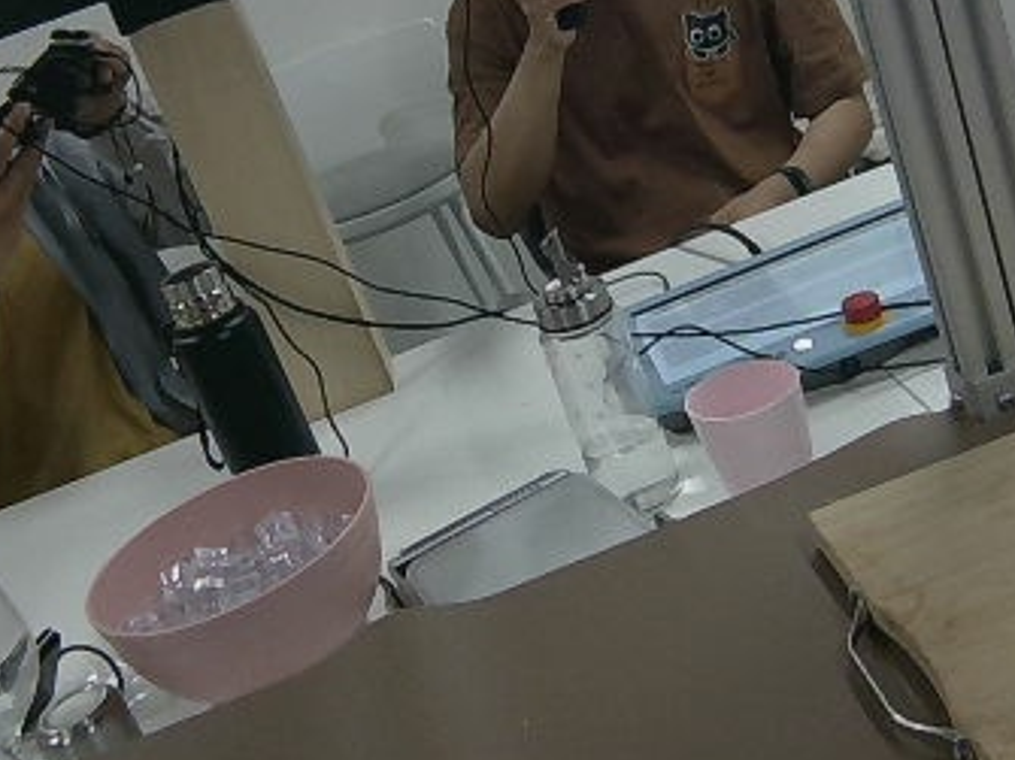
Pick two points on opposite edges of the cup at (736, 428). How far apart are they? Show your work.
True size ≈ 6.9 cm
Edges: (702, 446), (800, 397)
Size in the image = √((800 - 702)² + (446 - 397)²) = 110 px
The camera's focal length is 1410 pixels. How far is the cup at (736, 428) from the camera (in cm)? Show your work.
Distance = focal length × true size / size in the image = 1410 × 6.9 / 110 = 88.4 cm
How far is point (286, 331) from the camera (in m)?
1.258
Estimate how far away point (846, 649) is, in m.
0.597
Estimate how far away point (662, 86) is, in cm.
164.9
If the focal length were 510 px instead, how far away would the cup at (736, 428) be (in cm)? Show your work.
Distance = focal length × true size / size in the image = 510 × 6.9 / 110 = 32.0 cm
